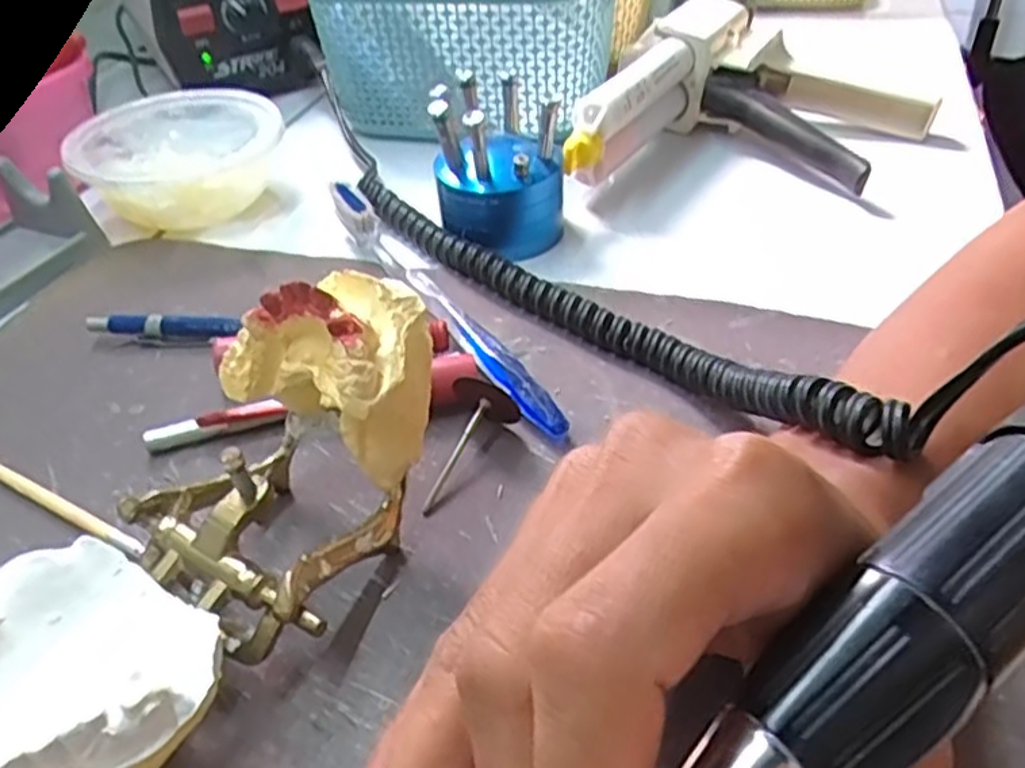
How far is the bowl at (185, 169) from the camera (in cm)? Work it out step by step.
Edges: (62, 166), (283, 121)
Real size parallel to the image plane ~ 11.7 cm
Size in pixels = sqrt((283 - 62)**2 + (166 - 121)**2) = 226 px
Focal length ~ 820 px
Distance = focal length * real size / size in pixels = 820 * 11.7 / 226 = 42.5 cm
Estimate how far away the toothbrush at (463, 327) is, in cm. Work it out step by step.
Edges: (330, 187), (568, 438)
Real size parallel to the image plane ~ 14.0 cm
Size in pixels = sqrt((568 - 330)**2 + (438 - 187)**2) = 346 px
Distance = focal length * real size / size in pixels = 820 * 14.0 / 346 = 33.2 cm
